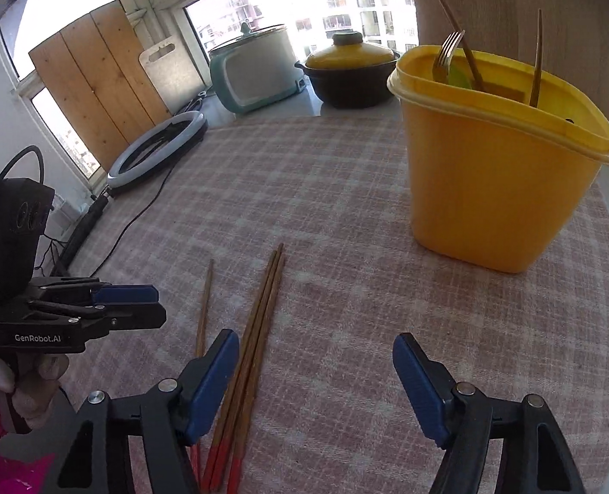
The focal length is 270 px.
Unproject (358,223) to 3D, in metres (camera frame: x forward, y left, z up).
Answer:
(0.241, -0.049, 0.022)

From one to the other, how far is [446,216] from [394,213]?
0.256 ft

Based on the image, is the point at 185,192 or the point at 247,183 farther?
the point at 185,192

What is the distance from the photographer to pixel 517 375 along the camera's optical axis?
12.6 centimetres

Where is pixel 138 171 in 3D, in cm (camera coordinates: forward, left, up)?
(39.8, 29.9, 14.0)

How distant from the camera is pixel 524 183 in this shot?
0.10 meters

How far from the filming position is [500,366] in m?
0.14

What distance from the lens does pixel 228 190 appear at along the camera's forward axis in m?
0.32

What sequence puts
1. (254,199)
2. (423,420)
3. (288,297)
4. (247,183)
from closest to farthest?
(423,420), (288,297), (254,199), (247,183)

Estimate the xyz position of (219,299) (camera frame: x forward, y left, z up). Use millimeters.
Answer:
(230, 78, -47)

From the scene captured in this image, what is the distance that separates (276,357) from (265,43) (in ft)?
1.61

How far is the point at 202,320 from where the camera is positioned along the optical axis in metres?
0.22

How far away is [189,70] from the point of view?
1.972ft

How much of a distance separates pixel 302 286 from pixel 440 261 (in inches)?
4.58

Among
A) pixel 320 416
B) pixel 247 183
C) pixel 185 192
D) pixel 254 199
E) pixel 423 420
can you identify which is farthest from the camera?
pixel 185 192

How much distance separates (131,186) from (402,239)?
1.536 ft

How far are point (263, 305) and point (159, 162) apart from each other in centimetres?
35.6

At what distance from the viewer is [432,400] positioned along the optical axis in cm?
6.5

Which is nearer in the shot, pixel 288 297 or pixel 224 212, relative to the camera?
pixel 288 297

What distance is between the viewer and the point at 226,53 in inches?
14.31

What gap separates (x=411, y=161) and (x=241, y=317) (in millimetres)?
177

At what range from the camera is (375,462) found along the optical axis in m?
0.12

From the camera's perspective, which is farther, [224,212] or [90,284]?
[224,212]
